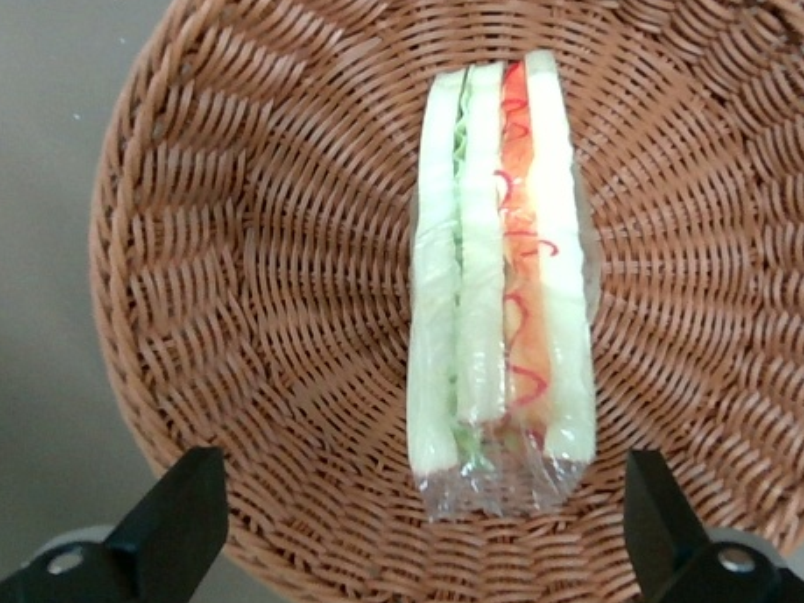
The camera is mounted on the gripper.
Which way should the end effector shift to line up with the sandwich @ (501, 284), left or right?
Right
